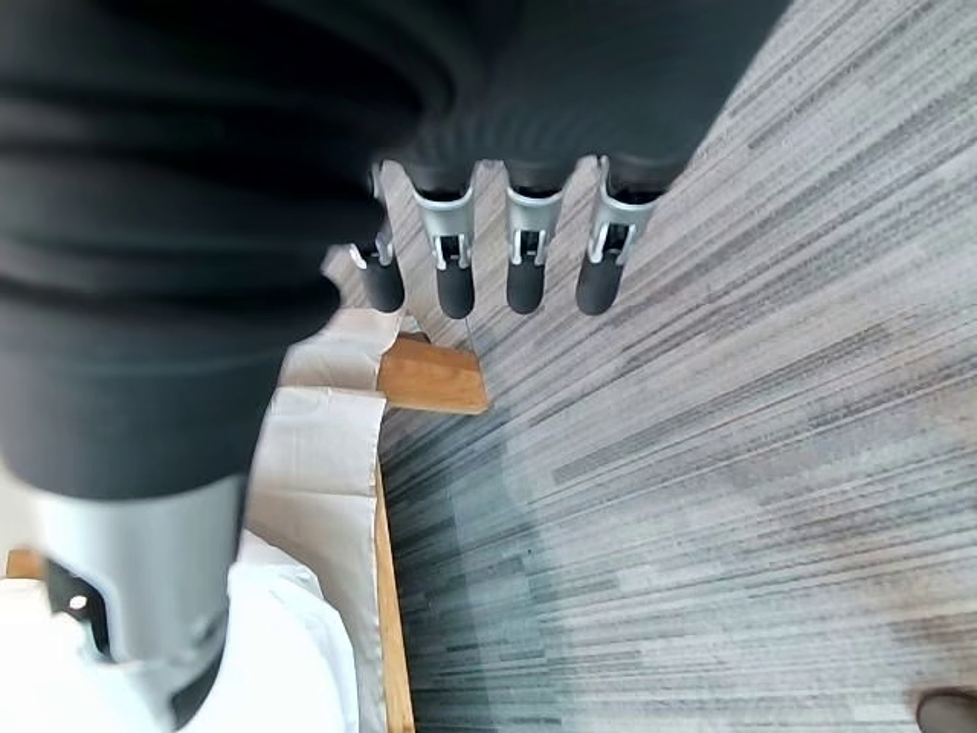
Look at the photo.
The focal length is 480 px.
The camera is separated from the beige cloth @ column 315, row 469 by 63.3 centimetres.
